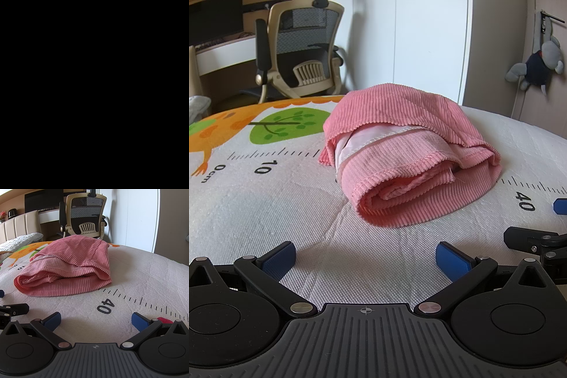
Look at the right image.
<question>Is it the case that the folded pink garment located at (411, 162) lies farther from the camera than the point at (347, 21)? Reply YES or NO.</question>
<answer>NO</answer>
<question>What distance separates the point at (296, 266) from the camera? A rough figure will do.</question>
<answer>14 centimeters</answer>
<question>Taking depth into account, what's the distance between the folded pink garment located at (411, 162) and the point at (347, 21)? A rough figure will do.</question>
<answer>130 centimeters</answer>
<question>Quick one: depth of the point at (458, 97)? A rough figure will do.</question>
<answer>72 centimeters</answer>
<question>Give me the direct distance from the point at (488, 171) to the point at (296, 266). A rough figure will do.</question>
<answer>21 centimeters</answer>
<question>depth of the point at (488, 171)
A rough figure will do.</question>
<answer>23 centimeters</answer>
